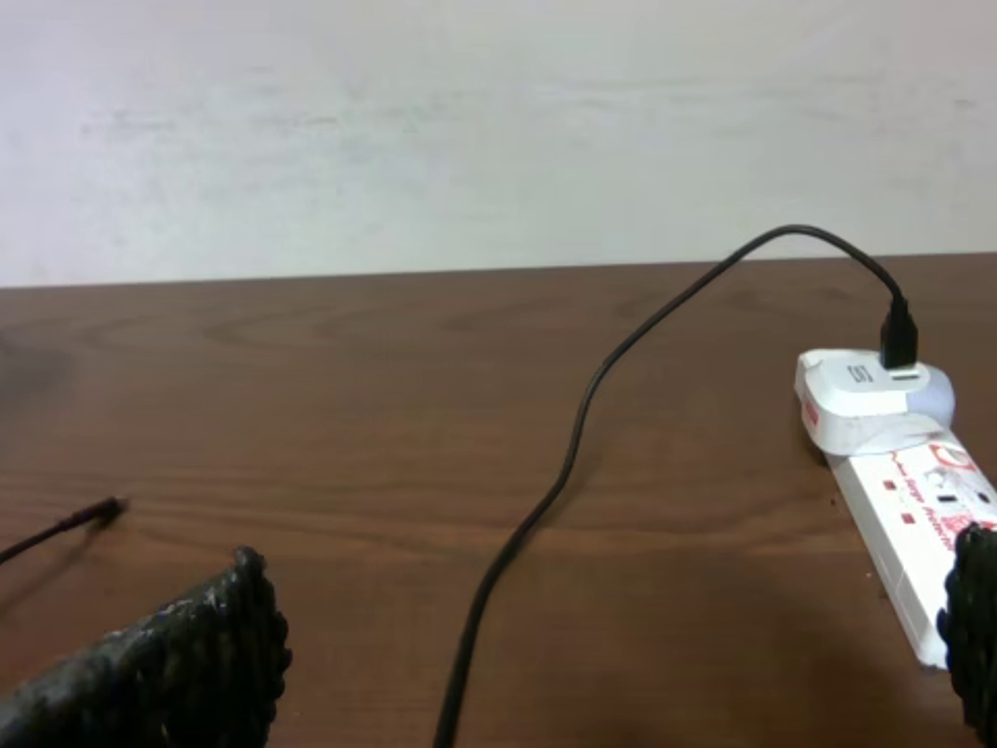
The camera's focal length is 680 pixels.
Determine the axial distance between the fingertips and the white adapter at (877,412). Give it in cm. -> Roughly 21.2 centimetres.
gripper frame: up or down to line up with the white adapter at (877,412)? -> Down.
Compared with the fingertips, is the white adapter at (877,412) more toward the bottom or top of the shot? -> Top.
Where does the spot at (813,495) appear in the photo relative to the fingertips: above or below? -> Above.
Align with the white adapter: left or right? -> Right.
